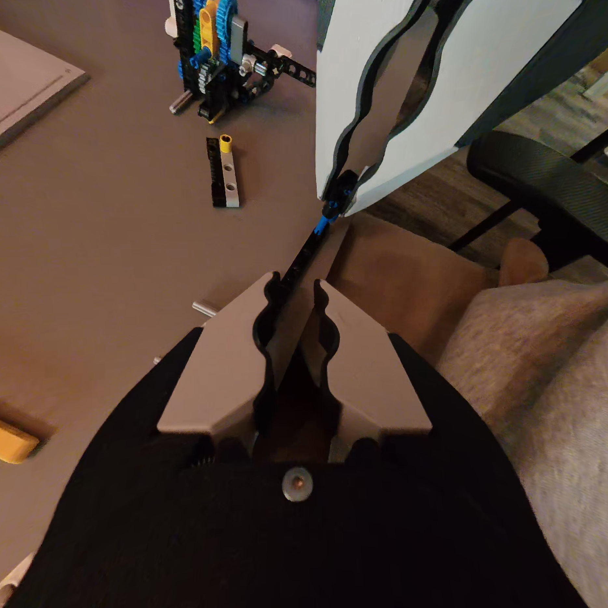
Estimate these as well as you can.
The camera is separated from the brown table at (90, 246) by 139 millimeters.
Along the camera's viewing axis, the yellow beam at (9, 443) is 97 millimeters out.
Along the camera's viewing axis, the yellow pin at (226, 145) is 172 millimeters out.
